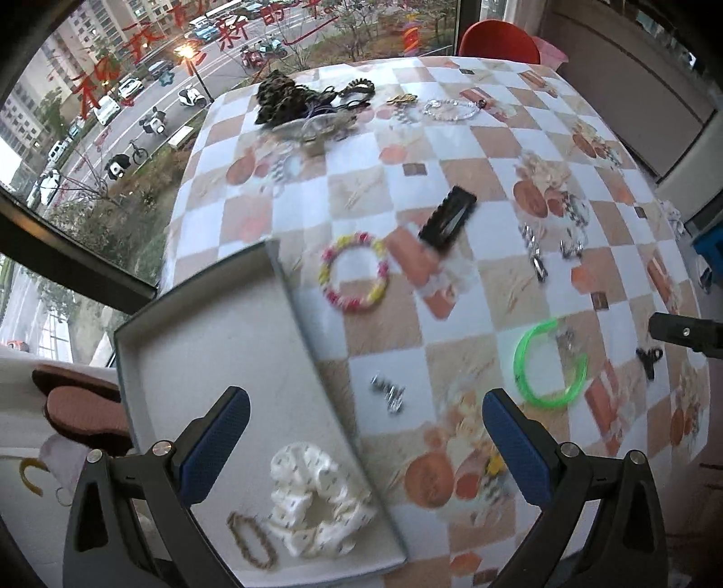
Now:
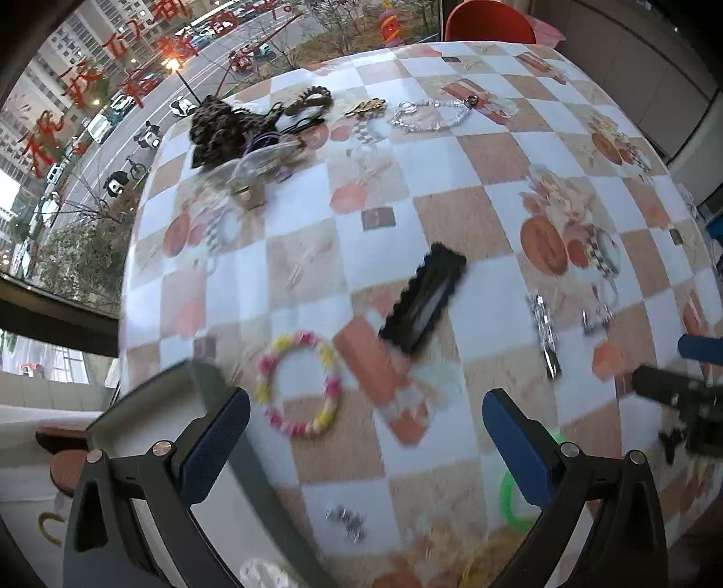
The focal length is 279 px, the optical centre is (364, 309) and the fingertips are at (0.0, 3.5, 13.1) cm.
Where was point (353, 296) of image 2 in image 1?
[397, 213]
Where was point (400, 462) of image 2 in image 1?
[434, 332]
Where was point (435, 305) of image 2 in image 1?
[456, 223]
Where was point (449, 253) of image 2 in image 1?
[465, 193]
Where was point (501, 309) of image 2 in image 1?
[501, 231]
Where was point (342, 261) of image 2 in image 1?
[389, 192]
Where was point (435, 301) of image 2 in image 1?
[456, 220]
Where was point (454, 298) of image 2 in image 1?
[468, 221]
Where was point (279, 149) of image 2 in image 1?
[338, 117]
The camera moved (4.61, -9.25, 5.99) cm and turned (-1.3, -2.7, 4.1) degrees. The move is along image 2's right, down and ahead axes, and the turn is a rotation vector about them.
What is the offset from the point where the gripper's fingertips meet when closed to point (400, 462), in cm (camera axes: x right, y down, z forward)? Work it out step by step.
In image 1: (434, 332)
Lens distortion: too large to triangulate
Depth ~ 16.6 cm
Right of the camera ~ 2.4 cm
Down from the camera ~ 10.2 cm
Offset = (right, down, depth) - fingertips = (2.4, 10.2, 16.6) - (0.0, 3.5, 13.1) = (2.4, 6.7, 3.5) cm
Between the fingers? no
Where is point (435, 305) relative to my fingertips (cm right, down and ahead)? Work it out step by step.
In image 1: (456, 223)
Lens distortion: too large to triangulate
Depth ~ 18.2 cm
Right of the camera = (x - centre x) * depth / focal length = (435 - 364) * 18.2 / 279 = 4.6 cm
Down from the camera = (y - centre y) * depth / focal length = (305 - 309) * 18.2 / 279 = -0.3 cm
Offset = (right, down, depth) - fingertips = (4.6, -0.3, 18.2) - (0.0, 3.5, 13.1) = (4.6, -3.8, 5.1) cm
Between the fingers? no
